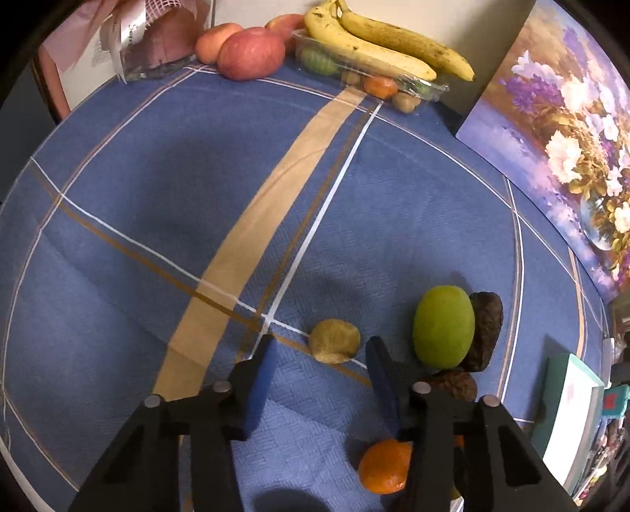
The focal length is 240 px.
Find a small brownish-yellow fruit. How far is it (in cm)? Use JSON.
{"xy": [333, 340], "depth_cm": 11.7}
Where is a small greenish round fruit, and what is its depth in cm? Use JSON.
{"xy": [445, 313], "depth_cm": 11.9}
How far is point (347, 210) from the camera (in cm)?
16.1
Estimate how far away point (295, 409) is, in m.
0.12
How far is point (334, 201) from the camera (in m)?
0.16
